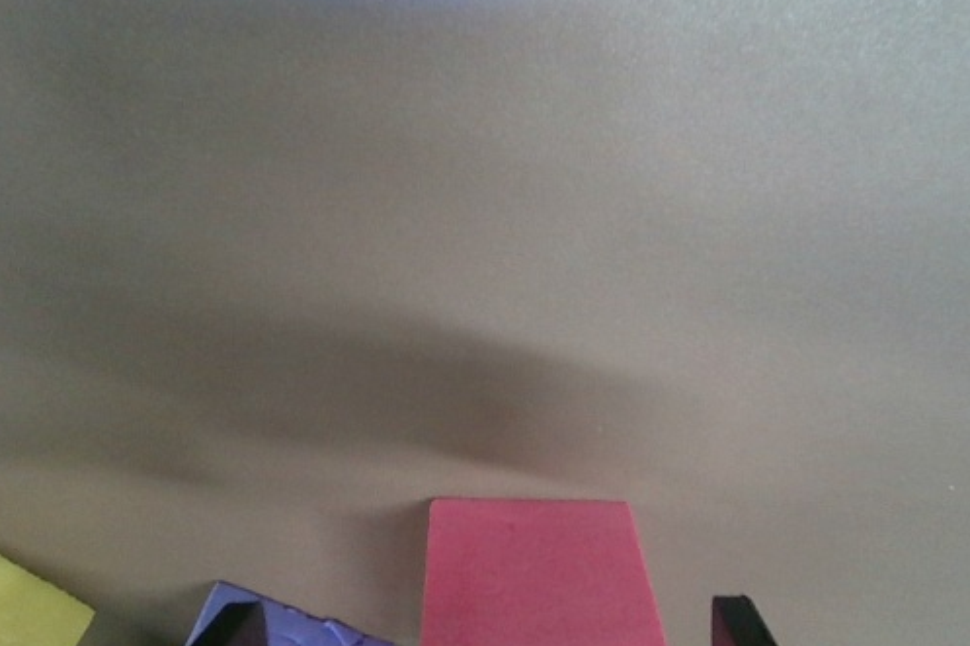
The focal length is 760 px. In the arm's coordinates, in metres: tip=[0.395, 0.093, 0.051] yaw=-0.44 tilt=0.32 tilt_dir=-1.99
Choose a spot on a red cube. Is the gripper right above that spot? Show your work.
Red cube: pixel (543, 631)
Spot straight below the gripper: (499, 456)
Gap right in the image ~ 0.011 m
Gap up in the image ~ -0.018 m
Image right, in the arm's axes = (cos(yaw), sin(yaw)) = (cos(-0.44), sin(-0.44)) = (0.905, -0.426)
Image up, in the arm's axes = (-sin(yaw), cos(yaw)) = (0.426, 0.905)
Move = gap right * image right + gap up * image up = 0.011 * (0.905, -0.426) + (-0.018) * (0.426, 0.905) = (0.002, -0.021) m
Target = tip + move = (0.395, 0.093) + (0.002, -0.021) = (0.397, 0.072) m
Distance to move = sqrt(0.002**2 + (-0.021)**2) = 0.021 m
Lined up (within 0.02 m)? 0.021 >= 0.02, so no
